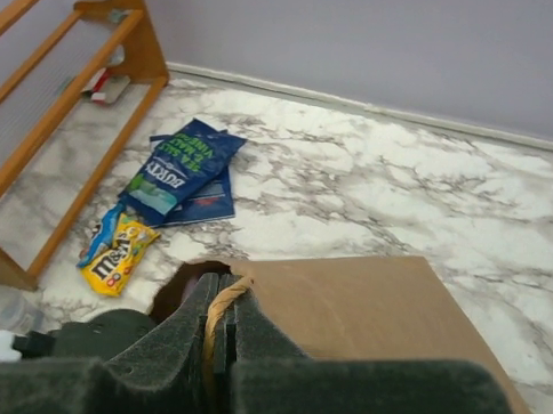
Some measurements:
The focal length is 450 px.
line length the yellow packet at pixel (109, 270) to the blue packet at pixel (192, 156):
21.3 centimetres
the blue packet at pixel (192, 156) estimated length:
18.2 centimetres
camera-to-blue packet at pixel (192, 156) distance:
69.0 centimetres
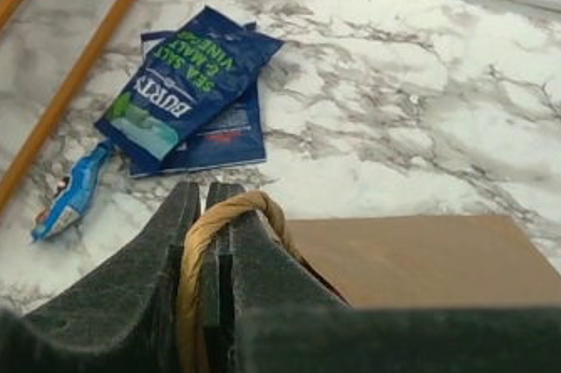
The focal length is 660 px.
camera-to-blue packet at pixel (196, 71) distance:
67.7 centimetres
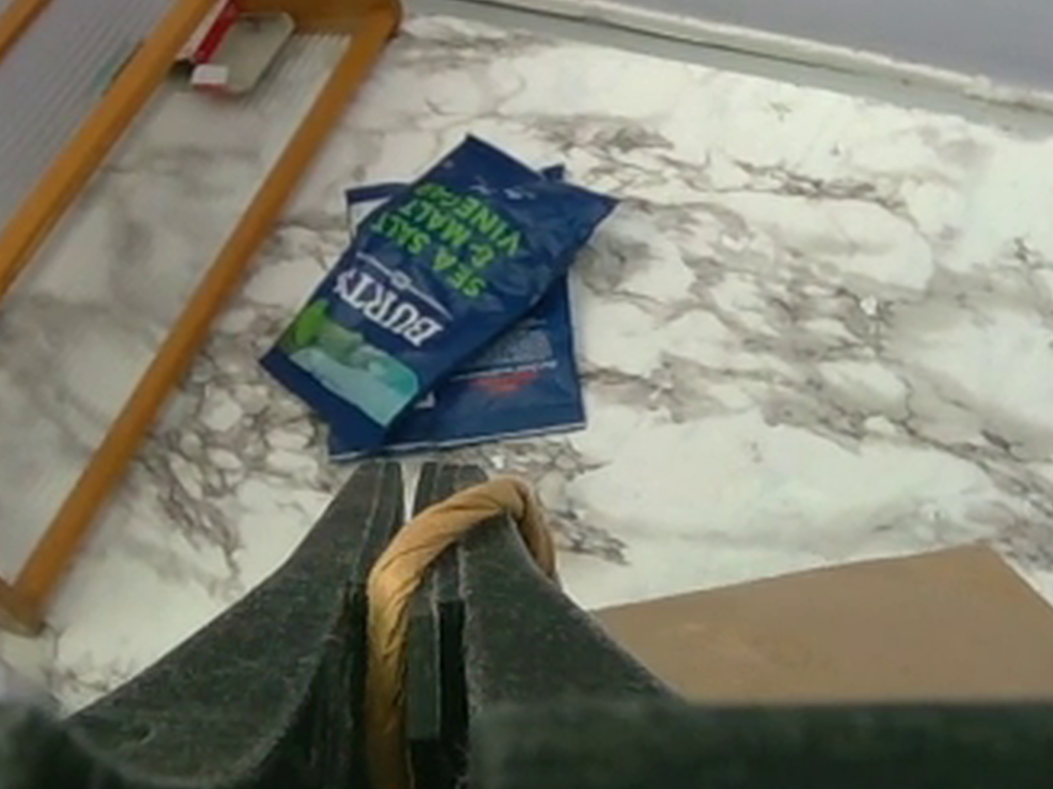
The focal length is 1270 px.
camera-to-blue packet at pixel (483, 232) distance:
68.9 centimetres
